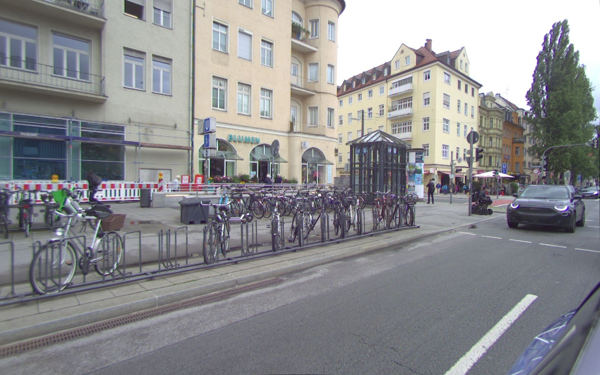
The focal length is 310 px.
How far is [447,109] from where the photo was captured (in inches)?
1763

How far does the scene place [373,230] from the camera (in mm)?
8605

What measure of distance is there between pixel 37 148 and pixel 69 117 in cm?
207

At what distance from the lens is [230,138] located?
21807 mm

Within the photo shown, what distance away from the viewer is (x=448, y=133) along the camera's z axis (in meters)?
45.0

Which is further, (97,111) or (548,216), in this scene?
(97,111)

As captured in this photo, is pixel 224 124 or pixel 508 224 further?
pixel 224 124

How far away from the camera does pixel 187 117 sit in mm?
19971

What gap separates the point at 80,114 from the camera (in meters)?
16.2

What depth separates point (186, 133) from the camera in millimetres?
19906

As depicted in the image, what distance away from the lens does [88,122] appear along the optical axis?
16359 mm

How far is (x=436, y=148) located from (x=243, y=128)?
1214 inches

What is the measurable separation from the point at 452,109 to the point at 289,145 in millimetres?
31940

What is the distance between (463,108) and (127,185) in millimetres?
48784

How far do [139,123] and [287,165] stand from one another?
11.4 m

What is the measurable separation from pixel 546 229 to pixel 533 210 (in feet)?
2.30

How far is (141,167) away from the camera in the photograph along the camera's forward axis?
18.2 metres

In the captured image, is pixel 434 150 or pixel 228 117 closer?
pixel 228 117

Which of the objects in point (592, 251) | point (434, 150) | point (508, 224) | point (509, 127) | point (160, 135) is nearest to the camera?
point (592, 251)

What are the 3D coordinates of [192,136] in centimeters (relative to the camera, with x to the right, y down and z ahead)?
(-654, -288, 1964)

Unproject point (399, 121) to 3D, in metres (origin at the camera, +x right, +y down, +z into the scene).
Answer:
(16.15, -9.43, 48.27)

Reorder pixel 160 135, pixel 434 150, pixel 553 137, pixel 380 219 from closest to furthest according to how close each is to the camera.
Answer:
pixel 380 219, pixel 160 135, pixel 434 150, pixel 553 137

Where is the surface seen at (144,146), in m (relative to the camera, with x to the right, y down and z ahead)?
(-8.84, -2.11, 18.05)
